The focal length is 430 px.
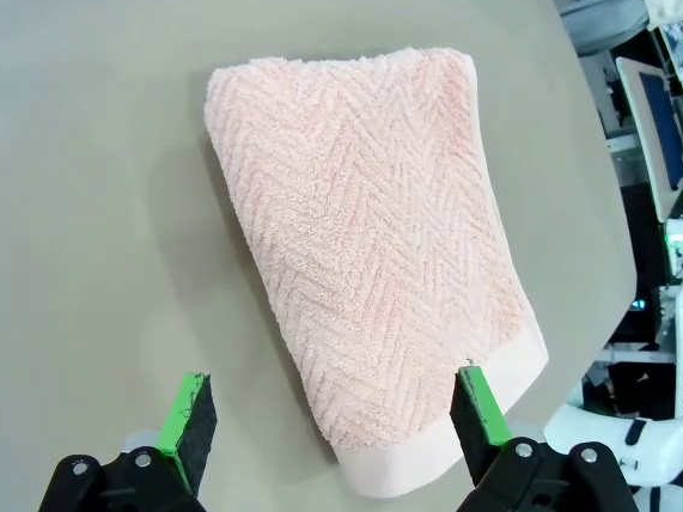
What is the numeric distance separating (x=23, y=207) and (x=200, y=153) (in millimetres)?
108

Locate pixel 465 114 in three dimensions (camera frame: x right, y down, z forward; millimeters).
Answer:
(87, -99, 284)

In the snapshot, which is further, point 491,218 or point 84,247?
point 491,218

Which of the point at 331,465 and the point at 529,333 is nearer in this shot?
the point at 331,465

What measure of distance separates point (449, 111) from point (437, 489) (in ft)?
0.995

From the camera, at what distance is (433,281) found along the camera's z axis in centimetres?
25.6

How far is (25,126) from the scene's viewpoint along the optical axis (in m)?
0.183

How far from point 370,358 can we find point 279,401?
7.4 cm

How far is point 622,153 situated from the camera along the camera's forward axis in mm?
1318

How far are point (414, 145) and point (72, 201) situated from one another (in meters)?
0.203

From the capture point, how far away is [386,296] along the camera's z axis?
0.758 feet

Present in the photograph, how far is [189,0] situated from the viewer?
24.4cm

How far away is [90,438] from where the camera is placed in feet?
0.622

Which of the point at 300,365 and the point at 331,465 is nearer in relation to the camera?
the point at 300,365

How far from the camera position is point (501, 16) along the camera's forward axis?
47.4cm

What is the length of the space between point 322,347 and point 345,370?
1.7cm

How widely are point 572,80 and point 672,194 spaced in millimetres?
1243

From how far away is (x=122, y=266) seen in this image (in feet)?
0.695

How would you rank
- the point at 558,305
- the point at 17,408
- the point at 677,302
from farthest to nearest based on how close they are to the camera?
the point at 677,302 → the point at 558,305 → the point at 17,408

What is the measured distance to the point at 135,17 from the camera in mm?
222

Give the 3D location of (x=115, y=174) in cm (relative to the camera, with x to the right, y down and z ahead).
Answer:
(-12.4, -4.5, 21.3)

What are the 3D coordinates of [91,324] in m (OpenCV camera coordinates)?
(-0.130, 0.036, 0.199)

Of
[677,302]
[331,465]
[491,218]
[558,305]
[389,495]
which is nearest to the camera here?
[389,495]
